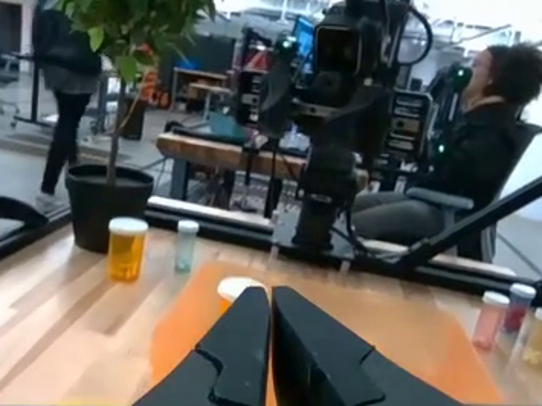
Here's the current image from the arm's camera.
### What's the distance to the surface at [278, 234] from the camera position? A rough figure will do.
81 cm

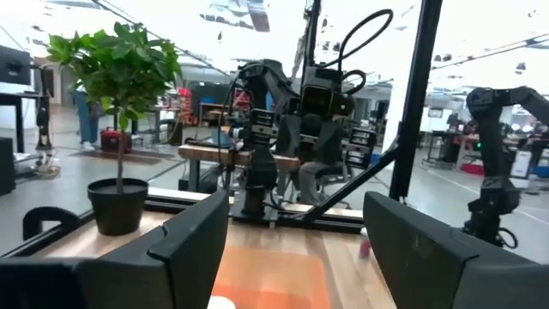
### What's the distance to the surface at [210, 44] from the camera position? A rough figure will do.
496 cm

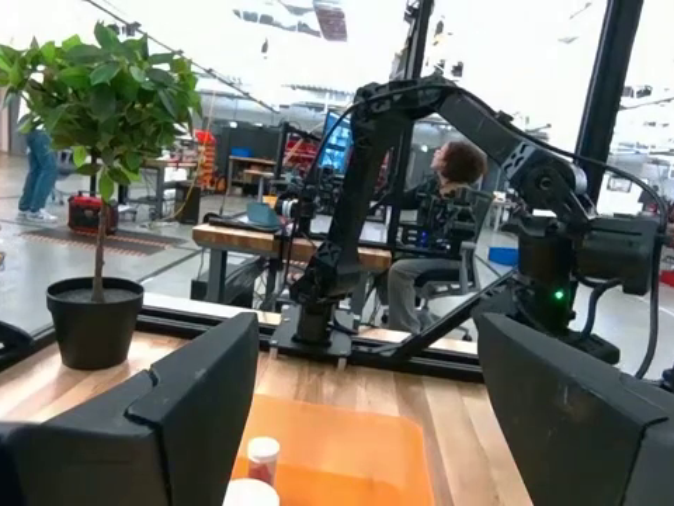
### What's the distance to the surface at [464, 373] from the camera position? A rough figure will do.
73 cm

